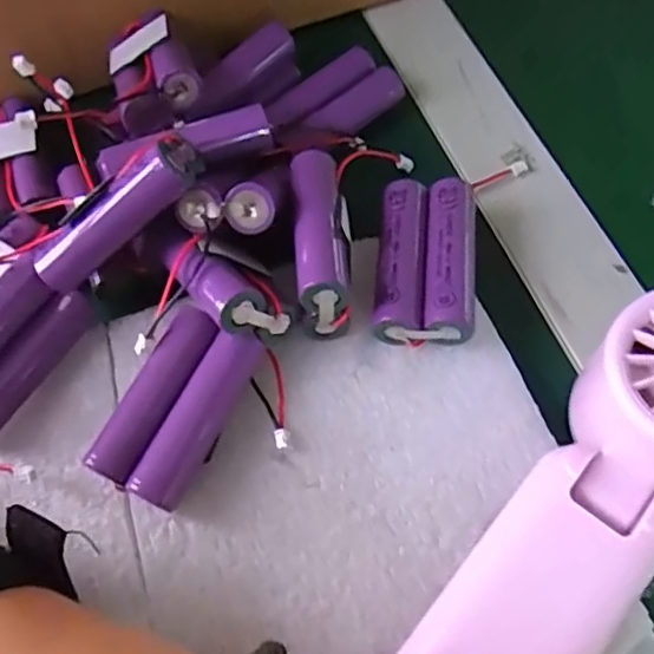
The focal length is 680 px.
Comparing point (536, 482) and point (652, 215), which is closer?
point (536, 482)

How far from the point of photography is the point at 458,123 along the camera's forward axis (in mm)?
318

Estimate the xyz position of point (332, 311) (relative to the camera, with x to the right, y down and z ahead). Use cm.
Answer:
(0.2, -0.6, 24.4)

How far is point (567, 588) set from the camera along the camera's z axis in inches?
7.54

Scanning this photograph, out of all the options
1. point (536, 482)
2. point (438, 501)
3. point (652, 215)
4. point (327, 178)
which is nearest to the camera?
point (536, 482)

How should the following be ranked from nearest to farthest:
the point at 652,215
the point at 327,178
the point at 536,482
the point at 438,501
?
1. the point at 536,482
2. the point at 438,501
3. the point at 327,178
4. the point at 652,215

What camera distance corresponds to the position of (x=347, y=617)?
0.216 m

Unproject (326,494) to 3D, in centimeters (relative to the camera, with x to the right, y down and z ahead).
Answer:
(0.0, 5.7, 23.5)

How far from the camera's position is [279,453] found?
0.242 meters

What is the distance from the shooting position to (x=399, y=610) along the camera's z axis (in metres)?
0.217

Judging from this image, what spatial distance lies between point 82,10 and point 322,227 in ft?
0.439

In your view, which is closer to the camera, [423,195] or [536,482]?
[536,482]

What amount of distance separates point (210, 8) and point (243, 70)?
0.070 m

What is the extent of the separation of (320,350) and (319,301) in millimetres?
28

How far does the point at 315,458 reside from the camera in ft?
0.789

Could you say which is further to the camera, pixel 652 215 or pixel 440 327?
pixel 652 215

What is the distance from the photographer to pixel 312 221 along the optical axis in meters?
0.246

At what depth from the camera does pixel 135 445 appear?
232mm

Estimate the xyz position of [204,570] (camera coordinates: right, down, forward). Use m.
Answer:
(-0.040, 0.081, 0.227)

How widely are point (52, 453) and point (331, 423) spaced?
10.2 cm

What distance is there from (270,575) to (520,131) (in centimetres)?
22.1

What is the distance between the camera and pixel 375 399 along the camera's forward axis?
0.247 m
